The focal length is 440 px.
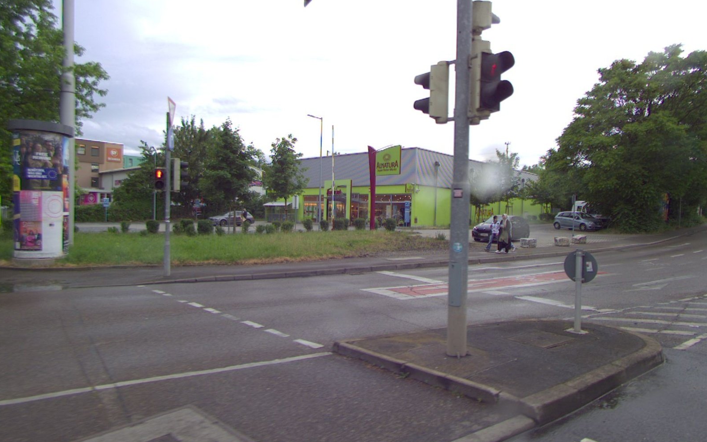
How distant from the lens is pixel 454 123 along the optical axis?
4536mm

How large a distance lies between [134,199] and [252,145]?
103 ft

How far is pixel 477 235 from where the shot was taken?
963 inches

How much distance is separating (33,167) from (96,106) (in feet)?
16.7

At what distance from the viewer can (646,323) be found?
6789 mm

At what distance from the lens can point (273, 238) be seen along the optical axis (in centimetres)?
1775

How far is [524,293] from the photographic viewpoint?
31.6ft

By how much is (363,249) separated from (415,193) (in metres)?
26.7

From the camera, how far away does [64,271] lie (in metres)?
12.2

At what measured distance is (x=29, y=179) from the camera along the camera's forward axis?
1255 centimetres

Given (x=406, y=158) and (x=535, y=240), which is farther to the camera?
(x=406, y=158)

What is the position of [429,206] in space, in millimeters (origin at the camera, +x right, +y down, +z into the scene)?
(7808, -1412, 44823)

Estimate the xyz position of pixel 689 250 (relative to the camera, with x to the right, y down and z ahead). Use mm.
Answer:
(15346, 1287, 20093)

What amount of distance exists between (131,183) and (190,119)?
33.8ft

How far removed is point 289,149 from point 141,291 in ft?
68.9

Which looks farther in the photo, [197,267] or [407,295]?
[197,267]

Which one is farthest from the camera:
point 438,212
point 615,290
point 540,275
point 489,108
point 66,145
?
point 438,212

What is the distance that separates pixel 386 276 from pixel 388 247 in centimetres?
633

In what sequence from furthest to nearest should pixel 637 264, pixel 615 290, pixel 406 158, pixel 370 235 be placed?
pixel 406 158
pixel 370 235
pixel 637 264
pixel 615 290

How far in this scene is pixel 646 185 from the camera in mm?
32664

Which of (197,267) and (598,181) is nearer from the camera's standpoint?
(197,267)

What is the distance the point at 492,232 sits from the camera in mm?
20139

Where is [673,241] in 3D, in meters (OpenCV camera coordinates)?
(18.03, 1.13, 24.81)
